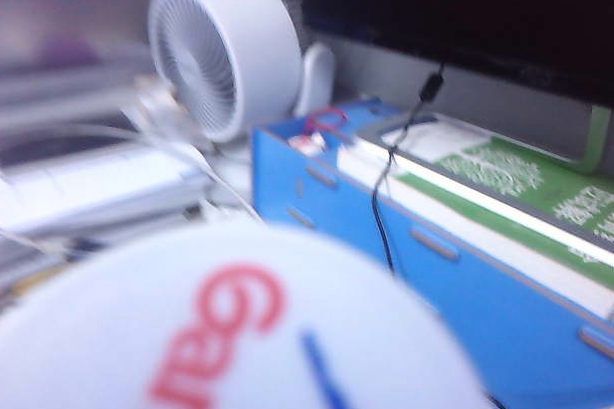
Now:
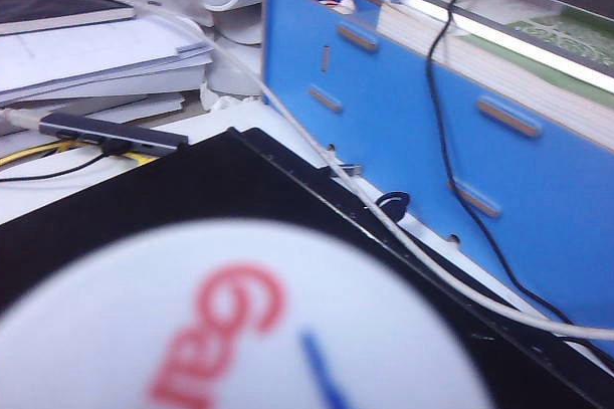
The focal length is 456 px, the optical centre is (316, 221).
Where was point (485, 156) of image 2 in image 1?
[423, 271]
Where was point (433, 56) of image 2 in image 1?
[378, 191]
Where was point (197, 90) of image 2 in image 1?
[197, 205]
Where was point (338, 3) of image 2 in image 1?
[311, 139]
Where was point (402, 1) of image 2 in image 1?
[356, 144]
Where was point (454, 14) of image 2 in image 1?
[395, 155]
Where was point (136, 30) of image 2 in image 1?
[145, 160]
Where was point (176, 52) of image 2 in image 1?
[179, 177]
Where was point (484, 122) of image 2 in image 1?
[419, 245]
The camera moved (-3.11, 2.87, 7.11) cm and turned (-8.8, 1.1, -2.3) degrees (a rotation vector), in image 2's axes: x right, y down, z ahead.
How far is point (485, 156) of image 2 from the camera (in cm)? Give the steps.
Match in image 1: (423, 271)
Lens distortion: small
Without the rotation = (423, 271) rotated by (8.8, -1.1, 2.3) degrees = (413, 205)
Disparity in x = 413 − 485 = -72 px
Pixels from centre = 413 − 316 = 97 px
Depth = (focal length × move right − pixels from centre × move ahead) ÷ disparity = (456 × (-3.11) − 97 × 7.11) ÷ (-72) = (-1418.16 − 689.67) ÷ (-72) = -2107.83 ÷ (-72) = 29.3 cm
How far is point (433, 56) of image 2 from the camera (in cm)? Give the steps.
Match in image 1: (378, 191)
Lens distortion: small
Without the rotation = (378, 191) rotated by (8.8, -1.1, 2.3) degrees = (373, 122)
Disparity in y = 122 − 56 = 66 px
Pixels from centre = 122 − 221 = -99 px
Depth = (focal length × move down − pixels from centre × move ahead) ÷ disparity = (456 × 2.87 − (-99) × 7.11) ÷ 66 = (1308.72 − (-703.89)) ÷ 66 = 2012.61 ÷ 66 = 30.5 cm
